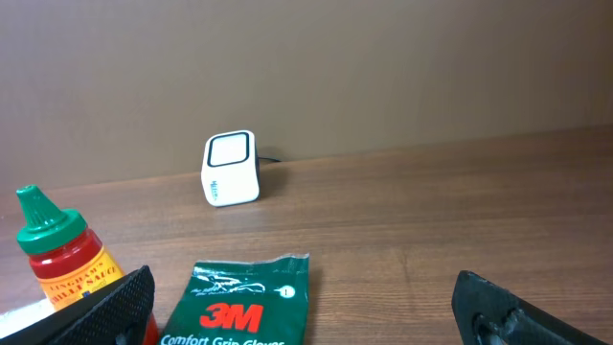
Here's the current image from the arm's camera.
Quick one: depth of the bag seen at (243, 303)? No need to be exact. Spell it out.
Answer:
Thirty-one centimetres
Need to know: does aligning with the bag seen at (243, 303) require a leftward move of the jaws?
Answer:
Yes
